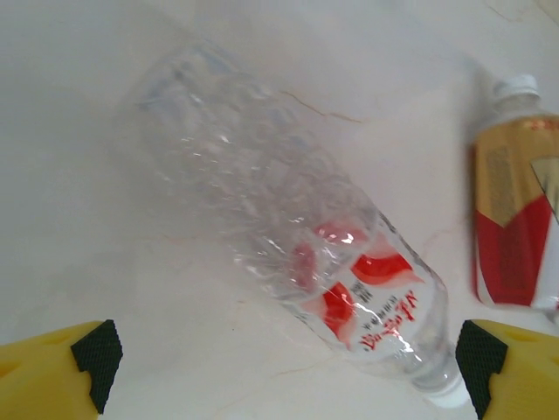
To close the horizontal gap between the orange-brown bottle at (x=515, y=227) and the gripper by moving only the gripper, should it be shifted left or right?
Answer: right
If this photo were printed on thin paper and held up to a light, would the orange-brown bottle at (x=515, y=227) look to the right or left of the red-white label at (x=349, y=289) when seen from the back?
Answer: left
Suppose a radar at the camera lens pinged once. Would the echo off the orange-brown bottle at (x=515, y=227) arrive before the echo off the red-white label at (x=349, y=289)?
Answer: no
